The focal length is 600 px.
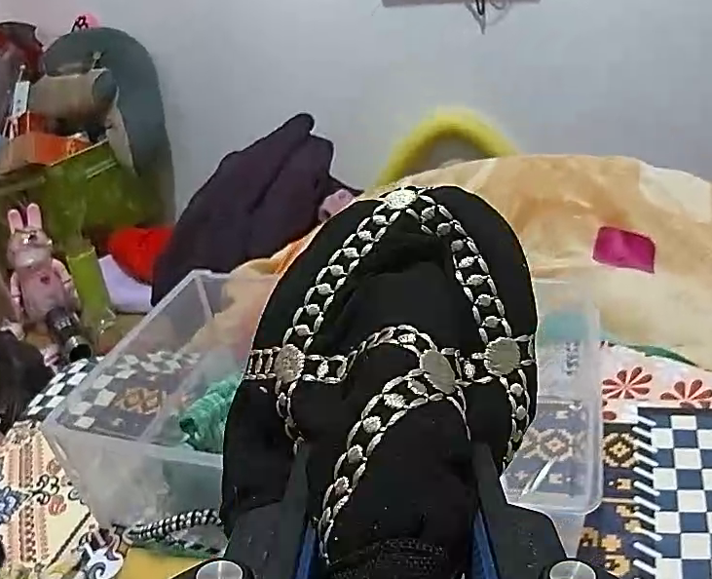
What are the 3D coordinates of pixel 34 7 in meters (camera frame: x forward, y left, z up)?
(1.771, 1.161, 1.019)

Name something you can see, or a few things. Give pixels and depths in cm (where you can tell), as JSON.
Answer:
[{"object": "clear plastic bin", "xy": [132, 442]}, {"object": "peach blanket", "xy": [678, 237], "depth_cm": 72.6}]

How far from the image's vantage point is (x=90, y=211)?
1613mm

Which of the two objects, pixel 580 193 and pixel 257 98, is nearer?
pixel 580 193

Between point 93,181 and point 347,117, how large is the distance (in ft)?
2.49

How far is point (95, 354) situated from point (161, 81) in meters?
1.12

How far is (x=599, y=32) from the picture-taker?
4.421 feet

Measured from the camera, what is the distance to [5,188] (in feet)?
5.05

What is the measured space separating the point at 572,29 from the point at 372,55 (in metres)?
0.54

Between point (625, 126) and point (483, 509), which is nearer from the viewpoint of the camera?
point (483, 509)

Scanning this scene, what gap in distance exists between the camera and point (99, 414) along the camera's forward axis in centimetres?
29.5

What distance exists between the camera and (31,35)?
1.70 meters

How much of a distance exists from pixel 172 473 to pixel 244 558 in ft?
0.59

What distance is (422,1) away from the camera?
1.45 meters

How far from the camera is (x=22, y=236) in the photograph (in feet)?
3.50

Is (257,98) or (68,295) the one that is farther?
(257,98)

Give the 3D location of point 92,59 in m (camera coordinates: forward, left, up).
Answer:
(1.673, 0.834, 0.725)

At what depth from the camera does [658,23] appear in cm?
128.2
